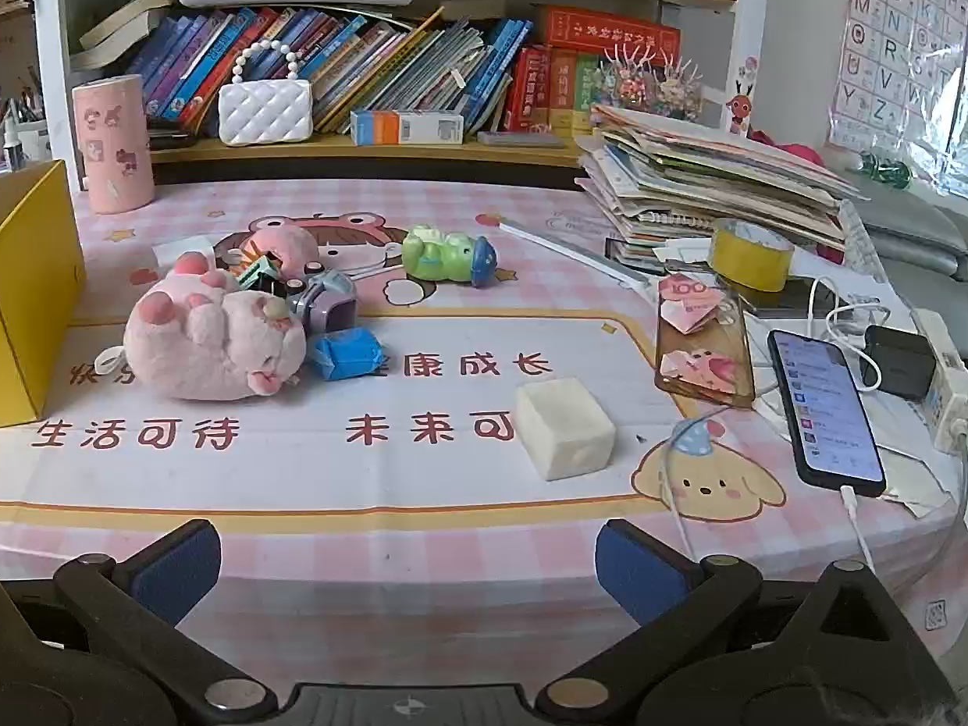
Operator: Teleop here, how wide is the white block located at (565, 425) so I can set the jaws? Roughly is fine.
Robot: 5 centimeters
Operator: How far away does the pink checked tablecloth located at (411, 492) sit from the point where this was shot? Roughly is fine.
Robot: 30 centimeters
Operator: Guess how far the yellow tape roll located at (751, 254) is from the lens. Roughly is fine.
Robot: 48 centimeters
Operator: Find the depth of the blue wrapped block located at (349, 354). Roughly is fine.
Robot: 37 centimeters
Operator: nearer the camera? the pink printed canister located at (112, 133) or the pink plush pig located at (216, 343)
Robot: the pink plush pig
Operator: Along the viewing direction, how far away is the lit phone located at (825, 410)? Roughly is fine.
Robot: 34 centimeters
